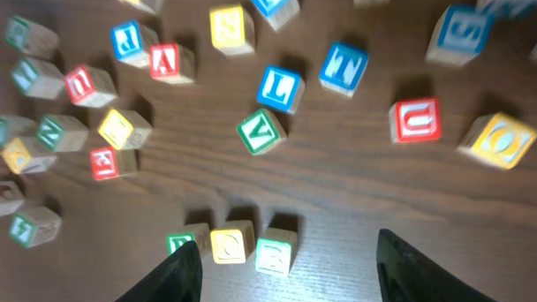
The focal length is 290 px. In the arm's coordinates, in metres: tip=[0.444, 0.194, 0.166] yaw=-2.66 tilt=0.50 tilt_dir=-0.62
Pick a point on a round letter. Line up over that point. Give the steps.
Round letter: at (499, 139)
Spot straight below the gripper: (324, 194)
Error right in the image ≈ 0.125 m
Error up in the image ≈ 0.047 m
Image right, in the arm's axes = (cos(yaw), sin(yaw)) = (cos(-2.66), sin(-2.66)) = (-0.886, -0.463)
Image up, in the arm's axes = (-sin(yaw), cos(yaw)) = (0.463, -0.886)
Move = error right × image right + error up × image up = 0.125 × (-0.886, -0.463) + 0.047 × (0.463, -0.886) = (-0.089, -0.100) m
New position = tip + move = (0.444, 0.194) + (-0.089, -0.100) = (0.355, 0.094) m
Distance to move = √((-0.089)² + (-0.100)²) = 0.134 m
Lined up before the move (within 0.02 m)? 0.134 ≥ 0.02, so no
